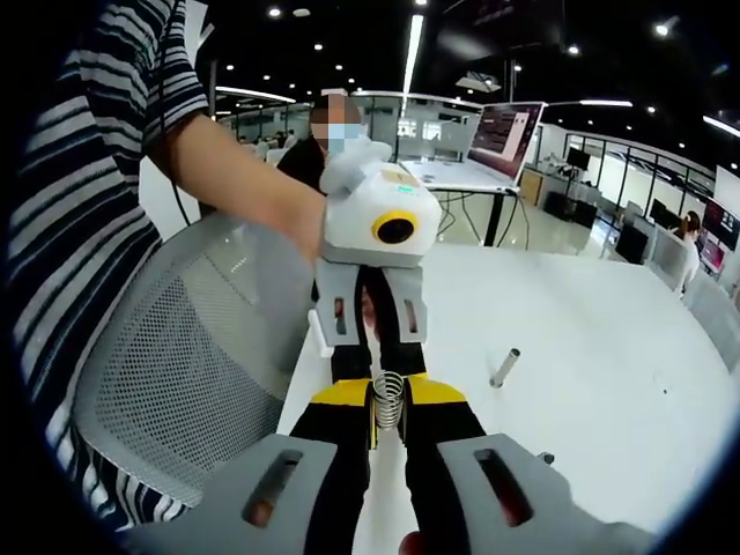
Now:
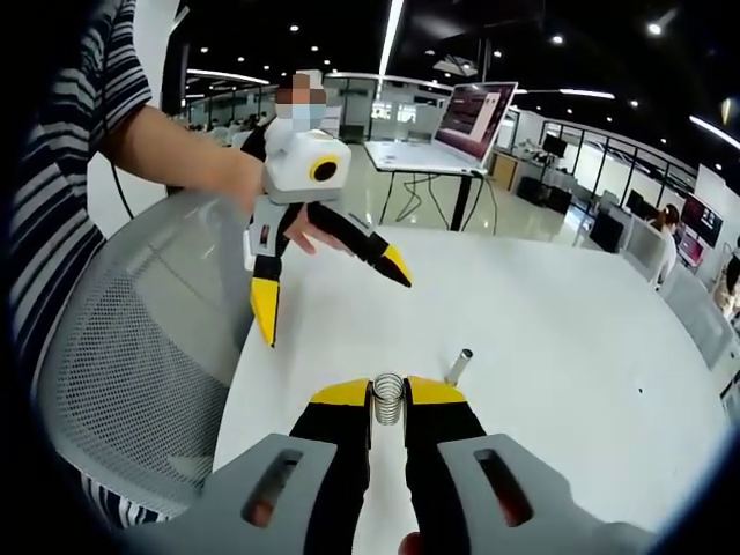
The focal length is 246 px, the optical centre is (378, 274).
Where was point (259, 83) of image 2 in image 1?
[286, 102]
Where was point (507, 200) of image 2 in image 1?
[534, 215]
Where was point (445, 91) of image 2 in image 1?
[470, 108]
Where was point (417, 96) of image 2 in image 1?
[442, 113]
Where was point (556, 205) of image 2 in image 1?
[582, 219]
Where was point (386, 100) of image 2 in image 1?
[411, 117]
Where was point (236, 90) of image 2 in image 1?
[263, 108]
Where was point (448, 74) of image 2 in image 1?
[470, 91]
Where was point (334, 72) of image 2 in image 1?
[359, 90]
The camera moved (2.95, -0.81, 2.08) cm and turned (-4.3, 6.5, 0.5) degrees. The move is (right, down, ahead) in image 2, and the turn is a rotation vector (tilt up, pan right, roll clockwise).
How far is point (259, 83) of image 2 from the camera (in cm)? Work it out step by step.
In image 1: (286, 102)
Lens distortion: too large to triangulate
Estimated depth ≈ 339.6 cm
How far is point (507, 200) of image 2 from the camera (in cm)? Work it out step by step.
In image 1: (534, 215)
Lens distortion: too large to triangulate
Estimated depth ≈ 360.7 cm
